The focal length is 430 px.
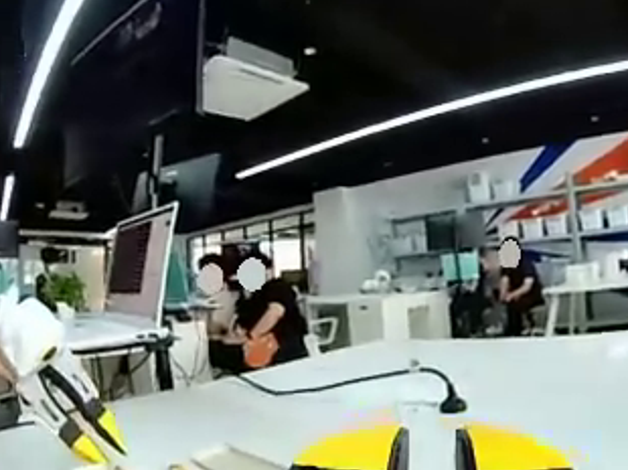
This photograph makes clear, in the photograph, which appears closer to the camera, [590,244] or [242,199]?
[590,244]

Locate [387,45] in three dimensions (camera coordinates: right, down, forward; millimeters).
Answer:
(548, -1587, 3299)

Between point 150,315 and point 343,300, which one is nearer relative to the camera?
point 150,315

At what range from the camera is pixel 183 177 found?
2141 millimetres

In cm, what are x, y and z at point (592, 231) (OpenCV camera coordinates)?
(306.2, -3.4, 401.9)

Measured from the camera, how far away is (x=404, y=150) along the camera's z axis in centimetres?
551.0

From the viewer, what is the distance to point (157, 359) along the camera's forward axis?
3.004ft

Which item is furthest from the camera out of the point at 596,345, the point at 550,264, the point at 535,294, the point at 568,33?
the point at 550,264

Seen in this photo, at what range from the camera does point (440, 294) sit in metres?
4.21

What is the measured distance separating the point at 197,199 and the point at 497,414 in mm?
1848

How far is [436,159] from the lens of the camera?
5.73 m

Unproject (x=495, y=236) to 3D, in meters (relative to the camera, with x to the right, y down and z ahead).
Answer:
(2.223, 0.013, 4.936)

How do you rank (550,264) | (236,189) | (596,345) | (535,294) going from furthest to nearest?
(236,189), (550,264), (535,294), (596,345)

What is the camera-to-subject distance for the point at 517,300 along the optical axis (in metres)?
3.97

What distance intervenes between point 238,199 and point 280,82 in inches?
124.62

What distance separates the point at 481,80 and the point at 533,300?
92.77 inches

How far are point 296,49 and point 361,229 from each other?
125.99 inches

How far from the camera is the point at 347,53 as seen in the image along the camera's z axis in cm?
343.0

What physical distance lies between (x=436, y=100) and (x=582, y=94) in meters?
1.68

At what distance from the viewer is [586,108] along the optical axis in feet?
13.55

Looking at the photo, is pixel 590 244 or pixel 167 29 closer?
pixel 167 29

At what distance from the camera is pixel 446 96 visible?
4135 mm

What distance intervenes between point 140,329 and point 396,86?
12.307 feet
